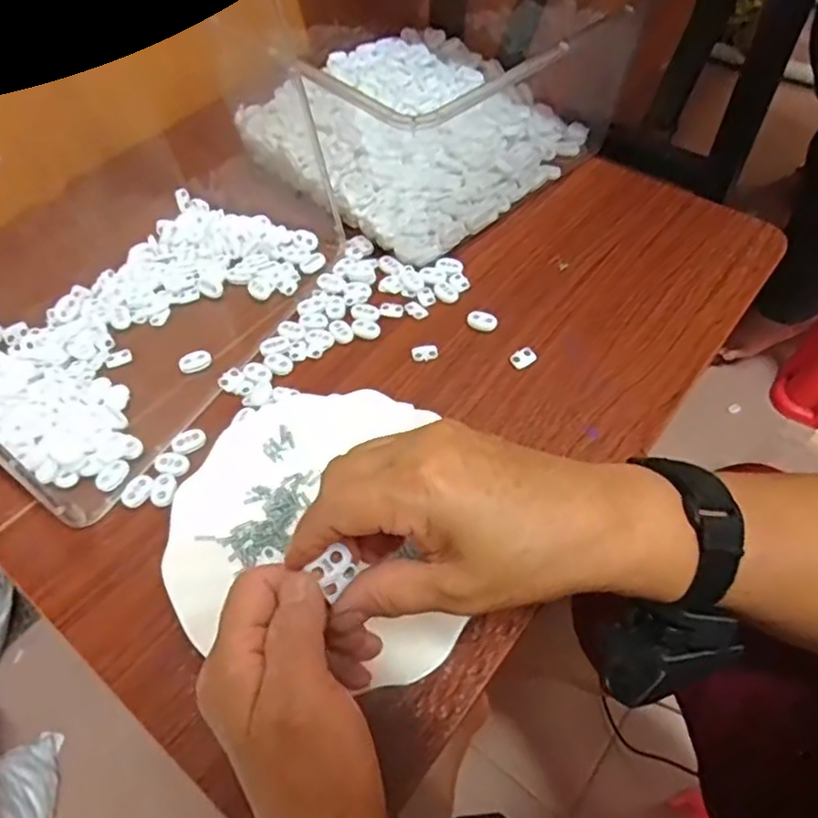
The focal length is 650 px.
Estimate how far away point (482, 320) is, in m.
0.486
